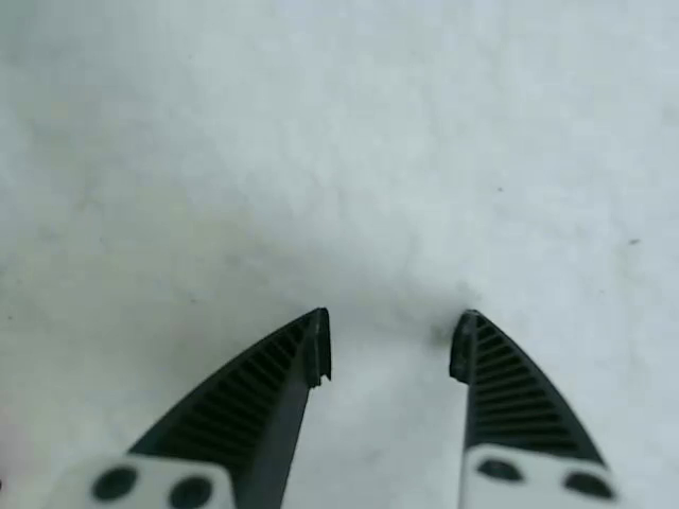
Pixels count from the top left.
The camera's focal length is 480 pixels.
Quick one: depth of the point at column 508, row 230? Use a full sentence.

The camera is separated from the point at column 508, row 230 by 4.3 inches.

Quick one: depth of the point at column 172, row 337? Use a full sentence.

The camera is separated from the point at column 172, row 337 by 4.9 inches.

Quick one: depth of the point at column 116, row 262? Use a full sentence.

The camera is separated from the point at column 116, row 262 by 4.7 inches.

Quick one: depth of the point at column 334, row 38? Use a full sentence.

The camera is separated from the point at column 334, row 38 by 3.9 inches.

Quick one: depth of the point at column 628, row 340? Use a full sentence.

The camera is separated from the point at column 628, row 340 by 4.6 inches.

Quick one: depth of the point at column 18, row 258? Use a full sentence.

The camera is separated from the point at column 18, row 258 by 4.7 inches.

